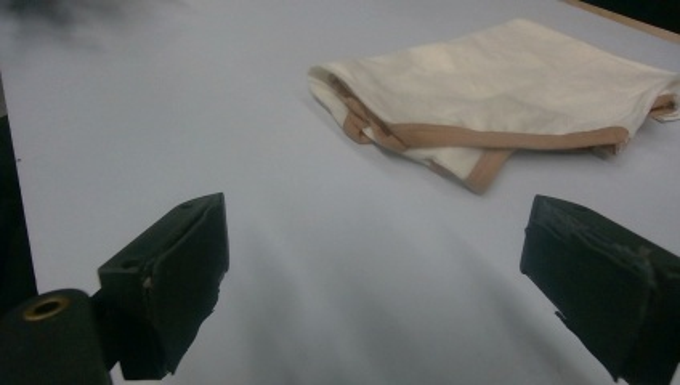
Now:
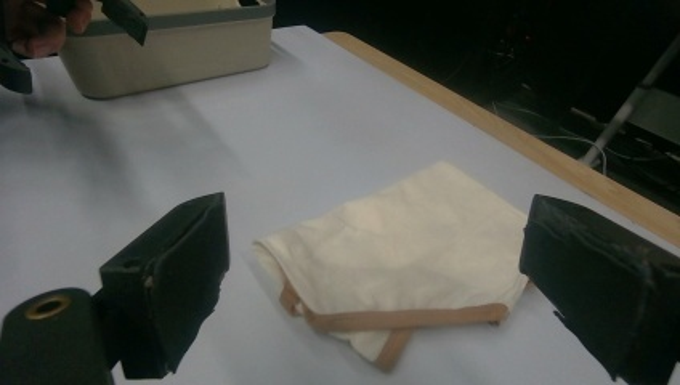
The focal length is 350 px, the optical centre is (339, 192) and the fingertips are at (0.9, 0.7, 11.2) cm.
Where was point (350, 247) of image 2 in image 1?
[421, 82]
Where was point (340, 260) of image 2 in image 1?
[412, 90]
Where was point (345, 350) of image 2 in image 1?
[427, 172]
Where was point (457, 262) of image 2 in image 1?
[552, 98]
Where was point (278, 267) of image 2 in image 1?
[339, 91]
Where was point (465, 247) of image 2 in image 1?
[560, 86]
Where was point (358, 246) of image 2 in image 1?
[430, 81]
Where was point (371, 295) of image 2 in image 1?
[455, 116]
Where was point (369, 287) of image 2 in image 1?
[450, 112]
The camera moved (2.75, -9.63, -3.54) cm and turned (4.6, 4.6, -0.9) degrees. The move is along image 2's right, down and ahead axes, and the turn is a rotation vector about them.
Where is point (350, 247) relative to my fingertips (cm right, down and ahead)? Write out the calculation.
In image 1: (421, 82)
Lens distortion: small
Without the rotation = (421, 82) rotated by (-4.6, -4.6, 0.9) degrees = (392, 115)
Disparity in y = 115 - 247 = -132 px
Pixels from centre = 115 - 192 = -77 px
Depth = (focal length * move down - pixels from centre * move ahead) / disparity = (350 * (-9.63) - (-77) * (-3.54)) / (-132) = (-3370.5 - 272.58) / (-132) = -3643.08 / (-132) = 27.6 cm
Right of the camera = (x - centre x) * depth / focal length = (350 - 339) * 27.6 / 350 = 0.9 cm
Down from the camera = (y - centre y) * depth / focal length = (247 - 192) * 27.6 / 350 = 4.3 cm
Offset = (right, down, depth) - fingertips = (0.9, 4.3, 27.6) - (0.9, 0.7, 11.2) = (0.0, 3.6, 16.4) cm
Between the fingers? no
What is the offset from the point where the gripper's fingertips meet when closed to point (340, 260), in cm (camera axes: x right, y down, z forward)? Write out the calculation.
In image 1: (412, 90)
Lens distortion: small
Without the rotation = (412, 90) rotated by (-4.6, -4.6, 0.9) degrees = (383, 122)
Disparity in y = 122 - 260 = -138 px
Pixels from centre = 122 - 192 = -70 px
Depth = (focal length * move down - pixels from centre * move ahead) / disparity = (350 * (-9.63) - (-70) * (-3.54)) / (-138) = (-3370.5 - 247.8) / (-138) = -3618.3 / (-138) = 26.2 cm
Right of the camera = (x - centre x) * depth / focal length = (340 - 339) * 26.2 / 350 = 0.1 cm
Down from the camera = (y - centre y) * depth / focal length = (260 - 192) * 26.2 / 350 = 5.1 cm
Offset = (right, down, depth) - fingertips = (0.1, 5.1, 26.2) - (0.9, 0.7, 11.2) = (-0.8, 4.4, 15.0) cm
Between the fingers? no
